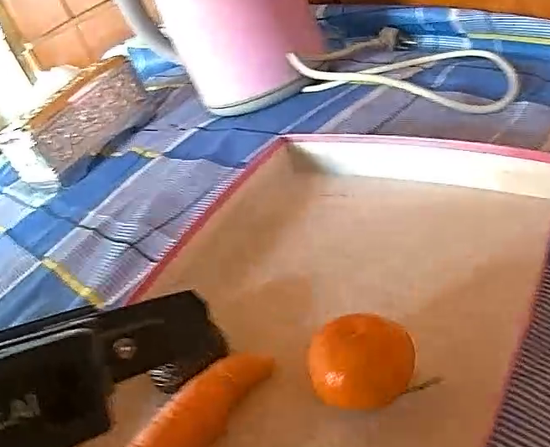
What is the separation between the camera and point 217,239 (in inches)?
12.20

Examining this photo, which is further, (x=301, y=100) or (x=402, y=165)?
(x=301, y=100)

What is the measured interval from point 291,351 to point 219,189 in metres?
0.19

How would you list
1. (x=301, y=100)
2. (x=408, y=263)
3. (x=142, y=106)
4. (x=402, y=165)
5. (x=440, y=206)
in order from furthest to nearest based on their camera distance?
(x=142, y=106) > (x=301, y=100) > (x=402, y=165) > (x=440, y=206) > (x=408, y=263)

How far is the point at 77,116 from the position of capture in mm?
579

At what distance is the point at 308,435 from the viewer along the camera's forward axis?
0.643 feet

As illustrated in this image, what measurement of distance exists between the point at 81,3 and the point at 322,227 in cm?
100.9

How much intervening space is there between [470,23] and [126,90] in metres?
0.40

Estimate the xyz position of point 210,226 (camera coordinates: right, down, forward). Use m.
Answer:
(-0.038, 0.001, 0.308)

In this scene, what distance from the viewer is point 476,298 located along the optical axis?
0.22 meters

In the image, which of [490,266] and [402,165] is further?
[402,165]

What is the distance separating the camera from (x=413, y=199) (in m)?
0.30

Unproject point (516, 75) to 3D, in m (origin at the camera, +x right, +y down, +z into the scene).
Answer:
(0.191, -0.135, 0.386)

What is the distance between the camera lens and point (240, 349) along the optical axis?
0.25 metres

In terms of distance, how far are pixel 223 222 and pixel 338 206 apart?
7.0 centimetres

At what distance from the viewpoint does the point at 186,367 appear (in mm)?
225

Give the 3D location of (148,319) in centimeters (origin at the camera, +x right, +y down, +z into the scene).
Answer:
(-3.6, 2.6, 14.3)

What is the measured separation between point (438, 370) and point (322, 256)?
10.3 cm

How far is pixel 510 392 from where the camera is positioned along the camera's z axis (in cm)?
18.2

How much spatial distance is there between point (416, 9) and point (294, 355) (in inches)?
17.61

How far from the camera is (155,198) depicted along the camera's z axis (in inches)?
17.24

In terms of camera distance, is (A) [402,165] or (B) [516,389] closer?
(B) [516,389]

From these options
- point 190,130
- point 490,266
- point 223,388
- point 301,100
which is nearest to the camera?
point 223,388
